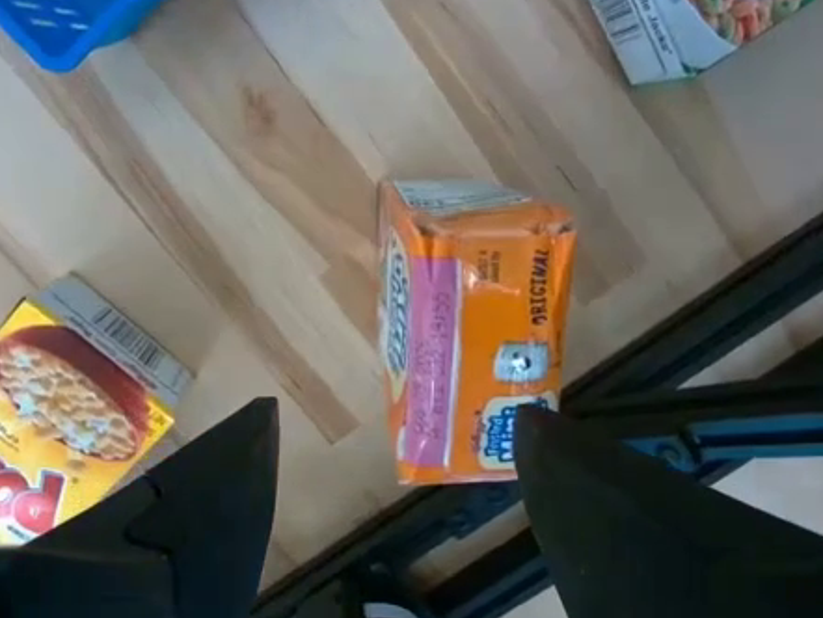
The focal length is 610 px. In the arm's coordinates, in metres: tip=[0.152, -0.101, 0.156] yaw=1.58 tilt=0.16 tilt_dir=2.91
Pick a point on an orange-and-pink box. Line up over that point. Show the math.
Orange-and-pink box: at (466, 334)
Where the gripper would land: (355, 292)
Gap right in the picture ≈ 0.020 m
Gap up in the picture ≈ 0.010 m, after correcting for the viewing angle (in raw pixels, the point is below the landing spot)
Picture right, in the arm's axes = (cos(yaw), sin(yaw)) = (cos(1.58), sin(1.58)) = (-0.009, 1.000)
Picture up, in the arm's axes = (-sin(yaw), cos(yaw)) = (-1.000, -0.009)
Move = gap right × picture right + gap up × picture up = 0.020 × (-0.009, 1.000) + 0.010 × (-1.000, -0.009) = (-0.010, 0.020) m
New position = tip + move = (0.152, -0.101) + (-0.010, 0.020) = (0.142, -0.081) m
Length of the move = √((-0.010)² + 0.020²) = 0.022 m
Already lined up (within 0.02 m)? 0.022 ≥ 0.02, so no
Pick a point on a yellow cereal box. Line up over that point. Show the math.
Yellow cereal box: at (23, 436)
Where the gripper would land: (355, 292)
Gap right in the picture ≈ -0.130 m
Gap up in the picture ≈ -0.049 m
Picture right, in the arm's axes = (cos(yaw), sin(yaw)) = (cos(1.58), sin(1.58)) = (-0.009, 1.000)
Picture up, in the arm's axes = (-sin(yaw), cos(yaw)) = (-1.000, -0.009)
Move = gap right × picture right + gap up × picture up = -0.130 × (-0.009, 1.000) + (-0.049) × (-1.000, -0.009) = (0.050, -0.130) m
New position = tip + move = (0.152, -0.101) + (0.050, -0.130) = (0.202, -0.231) m
Length of the move = √(0.050² + (-0.130)²) = 0.139 m
Already lined up (within 0.02 m)? 0.139 ≥ 0.02, so no
